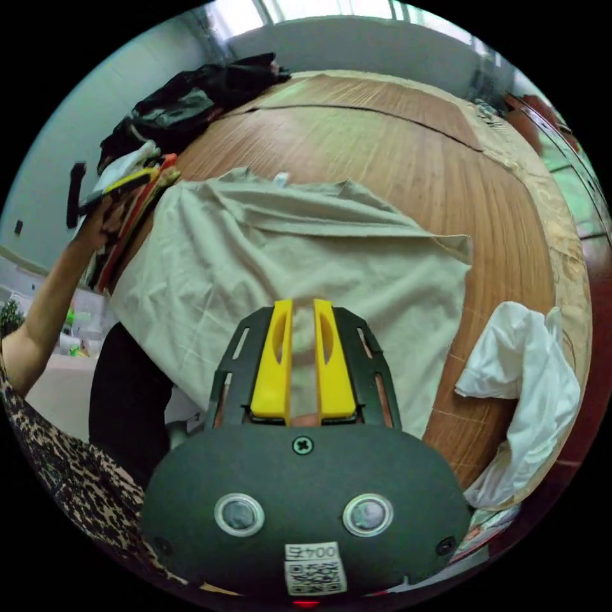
Kindly provide the distance between the beige t-shirt @ column 306, row 255 and the spot at pixel column 400, row 337. [inches]
roughly 6 inches
When you look at this picture and think about how far things are from the camera, which would you say is nearer, the beige t-shirt @ column 306, row 255 or the spot at pixel column 400, row 337?
the spot at pixel column 400, row 337
Is the spot at pixel column 435, row 319 more in the foreground than the spot at pixel column 280, row 187?
yes
Compute the depth of the spot at pixel column 374, row 282 in camera coordinates. [inches]
roughly 8 inches
Estimate the distance from the camera to the spot at pixel column 404, row 364. [inches]
roughly 7 inches
In three-dimensional space, how far apart are the spot at pixel column 374, row 282 and the spot at pixel column 280, row 187? [inches]
roughly 9 inches
Has the spot at pixel column 276, row 214 got more than 4 inches of space between it and the camera?
yes
What's the range from the camera to the spot at pixel column 208, row 368? [inches]
roughly 9 inches
